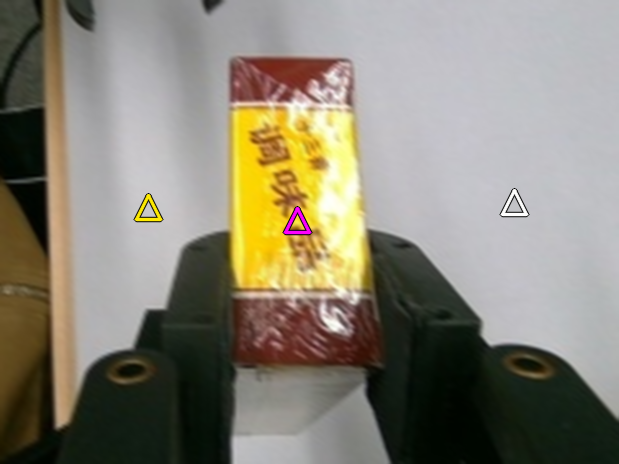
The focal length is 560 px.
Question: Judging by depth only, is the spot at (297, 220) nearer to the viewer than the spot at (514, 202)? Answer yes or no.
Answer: Yes

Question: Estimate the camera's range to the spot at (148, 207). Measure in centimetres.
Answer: 32.9cm

